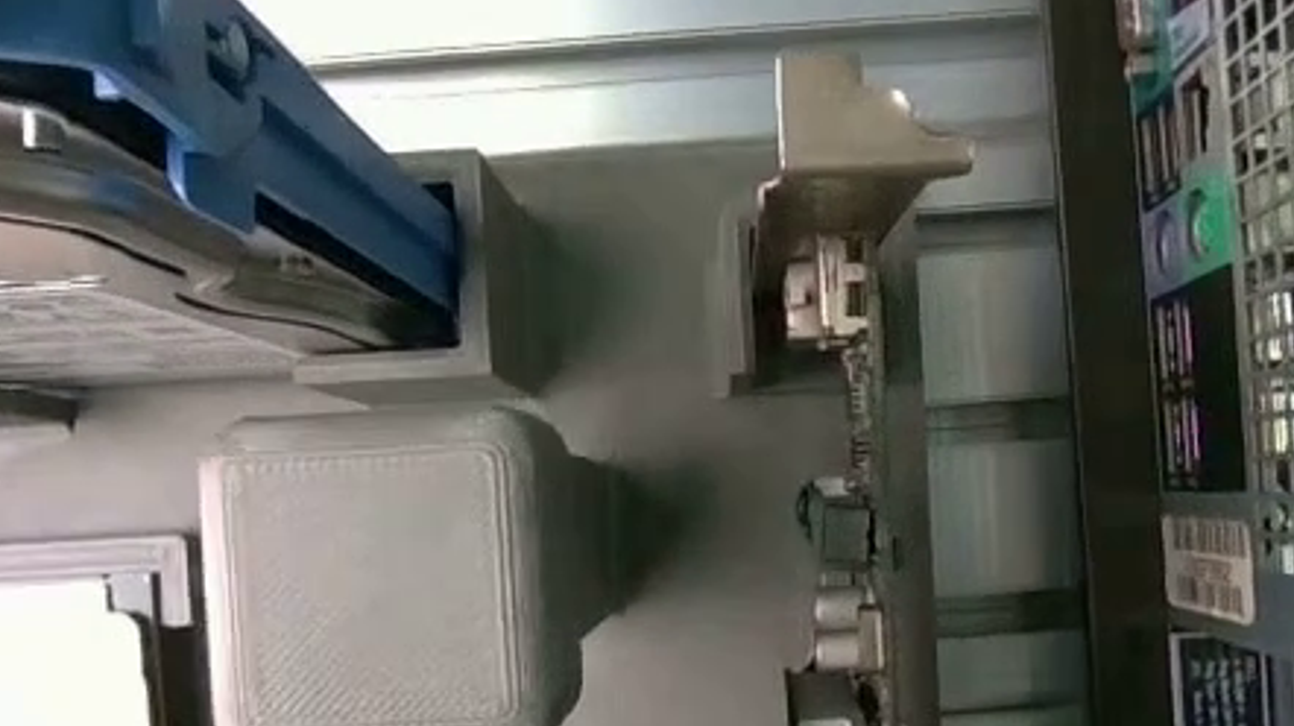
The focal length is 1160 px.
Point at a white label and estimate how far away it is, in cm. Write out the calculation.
Location: (1204, 548)
Opposite edges: (1209, 519), (1209, 613)
Apparent size = 613 - 519 = 94 px
Real size ≈ 1.7 cm
Distance from the camera = focal length · real size / apparent size = 1160 · 1.7 / 94 = 21.0 cm
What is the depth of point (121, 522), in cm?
23.1
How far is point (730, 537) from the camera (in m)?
0.235
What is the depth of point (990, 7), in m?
0.237
